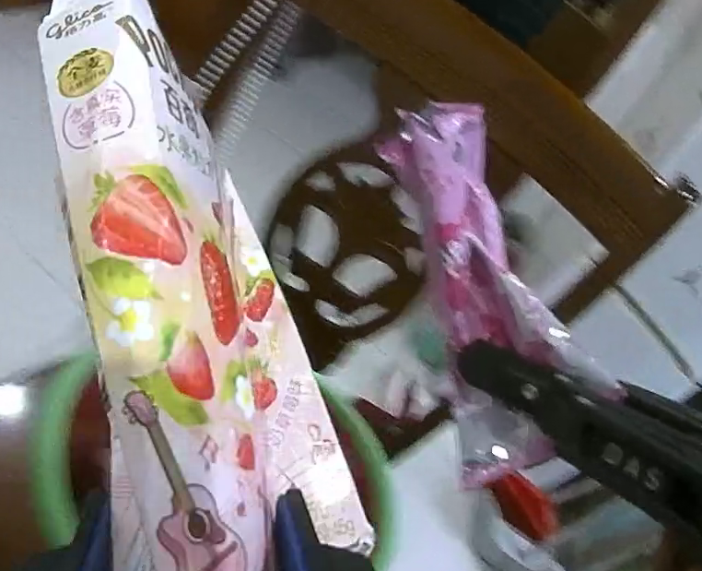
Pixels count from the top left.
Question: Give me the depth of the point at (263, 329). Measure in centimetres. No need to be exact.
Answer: about 14 cm

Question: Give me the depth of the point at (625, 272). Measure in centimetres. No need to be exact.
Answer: about 45 cm

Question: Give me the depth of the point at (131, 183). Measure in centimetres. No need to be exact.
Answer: about 10 cm

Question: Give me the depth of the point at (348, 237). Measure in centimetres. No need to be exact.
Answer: about 53 cm

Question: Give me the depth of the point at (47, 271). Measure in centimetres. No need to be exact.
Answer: about 115 cm

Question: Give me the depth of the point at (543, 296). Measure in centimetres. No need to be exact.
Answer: about 133 cm

